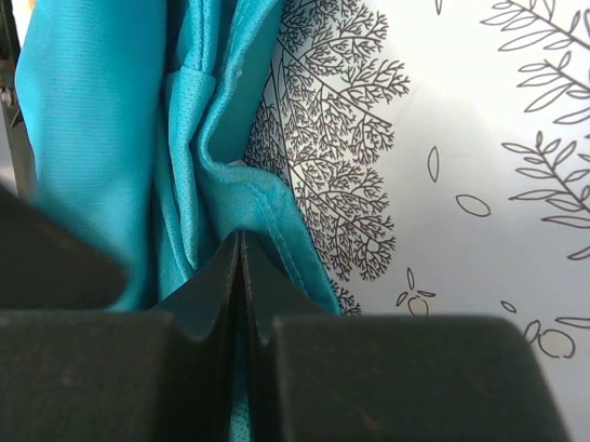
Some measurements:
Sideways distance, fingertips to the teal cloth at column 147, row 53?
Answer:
3 centimeters left.
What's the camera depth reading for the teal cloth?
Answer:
12 centimeters.
